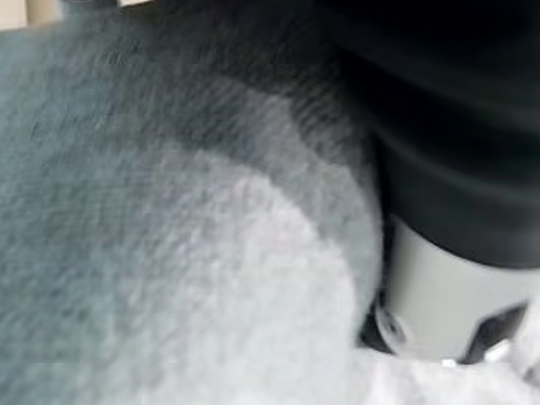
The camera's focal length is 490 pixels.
So how far away from us is the surface at (148, 45) in this picture?
Around 8.3 cm.

So how far away from us is the surface at (483, 278) in this picture?
Around 7.3 cm.

So how far away from us is the surface at (369, 343) in this picture?
Around 8.6 cm.

